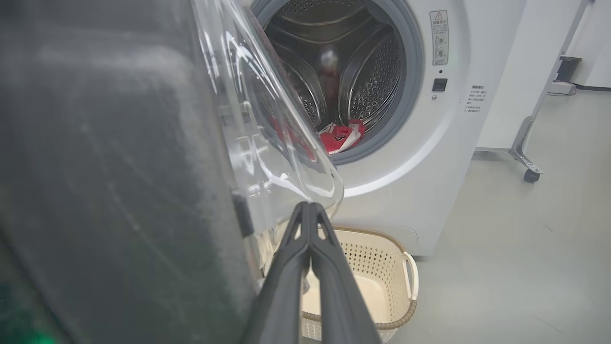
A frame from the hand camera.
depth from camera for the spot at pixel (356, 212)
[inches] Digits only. 21.3
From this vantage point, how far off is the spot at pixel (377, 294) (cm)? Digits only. 54.5
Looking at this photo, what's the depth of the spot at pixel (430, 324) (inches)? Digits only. 19.4
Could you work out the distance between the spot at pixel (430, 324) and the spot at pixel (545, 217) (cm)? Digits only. 62.3
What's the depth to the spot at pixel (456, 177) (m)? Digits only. 0.467
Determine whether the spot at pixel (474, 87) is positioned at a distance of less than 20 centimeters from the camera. No.
